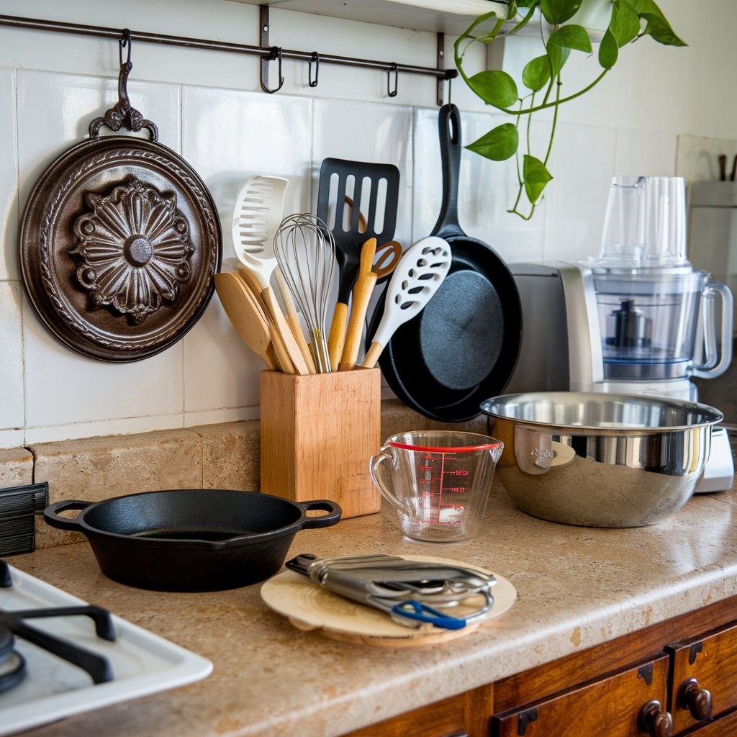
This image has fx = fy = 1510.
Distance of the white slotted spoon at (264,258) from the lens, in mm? It's roughly 1768 mm from the lens.
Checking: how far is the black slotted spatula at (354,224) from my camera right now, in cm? That's 184.1 cm.
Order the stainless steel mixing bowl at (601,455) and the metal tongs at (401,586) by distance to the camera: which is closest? The metal tongs is the nearer one.
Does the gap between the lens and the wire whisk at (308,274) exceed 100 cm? yes
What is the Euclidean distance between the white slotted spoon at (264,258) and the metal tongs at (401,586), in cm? Best guess: 50.8 cm.
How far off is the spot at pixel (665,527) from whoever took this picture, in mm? It's 1728 mm away.
